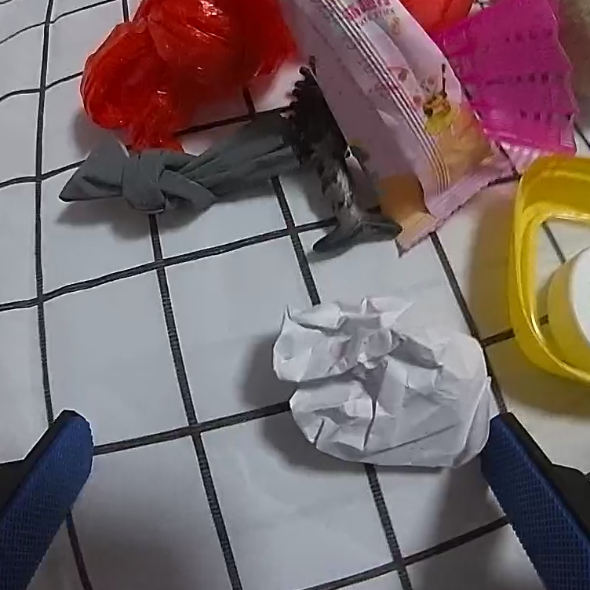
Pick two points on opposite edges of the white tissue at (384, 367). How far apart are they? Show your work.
True size ≈ 3.8 cm
Edge pixels: (384, 297), (384, 464)
Apparent size = 464 − 297 = 167 px
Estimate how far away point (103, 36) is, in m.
0.170
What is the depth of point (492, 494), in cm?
10.2
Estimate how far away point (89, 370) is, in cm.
11.7
